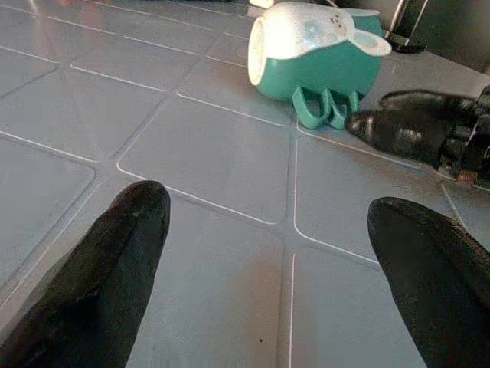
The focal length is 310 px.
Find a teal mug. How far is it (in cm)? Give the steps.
Pixel: (311, 51)
Edge pixels: (248, 59), (377, 73)
Size in the image = √((377 − 248)² + (73 − 59)²) = 130 px
Actual size ≈ 10.7 cm
Depth = focal length × actual size ÷ size in the image = 310 × 10.7 ÷ 130 = 25.5 cm
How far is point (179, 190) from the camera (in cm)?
17.3
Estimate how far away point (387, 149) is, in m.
0.23
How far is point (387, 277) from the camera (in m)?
0.09
